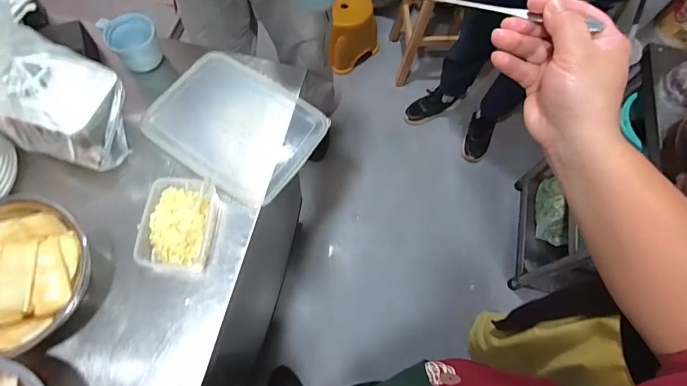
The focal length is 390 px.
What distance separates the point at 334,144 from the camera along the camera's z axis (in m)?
1.592

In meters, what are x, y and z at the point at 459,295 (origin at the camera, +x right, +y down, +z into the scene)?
(0.405, 0.360, 1.379)

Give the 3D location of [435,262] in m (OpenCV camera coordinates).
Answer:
(0.335, 0.253, 1.435)

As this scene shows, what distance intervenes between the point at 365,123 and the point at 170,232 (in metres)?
1.159

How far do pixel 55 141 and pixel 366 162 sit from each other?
112.5 cm

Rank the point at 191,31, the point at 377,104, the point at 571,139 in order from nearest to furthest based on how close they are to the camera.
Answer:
1. the point at 571,139
2. the point at 191,31
3. the point at 377,104

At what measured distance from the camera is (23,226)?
56.3 centimetres

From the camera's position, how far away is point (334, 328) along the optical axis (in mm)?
1354

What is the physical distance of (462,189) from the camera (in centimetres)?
151.3

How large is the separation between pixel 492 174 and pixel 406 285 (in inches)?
21.61

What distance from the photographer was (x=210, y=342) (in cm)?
56.9

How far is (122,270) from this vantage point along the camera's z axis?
0.600 meters

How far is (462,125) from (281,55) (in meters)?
0.847

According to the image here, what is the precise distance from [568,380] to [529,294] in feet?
2.775

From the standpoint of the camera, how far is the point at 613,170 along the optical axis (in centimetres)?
28.9

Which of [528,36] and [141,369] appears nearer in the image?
[528,36]

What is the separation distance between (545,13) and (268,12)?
0.877 meters

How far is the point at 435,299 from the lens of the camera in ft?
4.521

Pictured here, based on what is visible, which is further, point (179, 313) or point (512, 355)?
point (512, 355)

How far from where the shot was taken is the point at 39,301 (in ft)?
1.701

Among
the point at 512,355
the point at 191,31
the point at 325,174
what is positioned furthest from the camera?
the point at 325,174

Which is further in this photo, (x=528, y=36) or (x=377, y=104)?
(x=377, y=104)

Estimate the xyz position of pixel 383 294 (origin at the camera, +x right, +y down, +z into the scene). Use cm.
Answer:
(14.3, 36.2, 140.1)
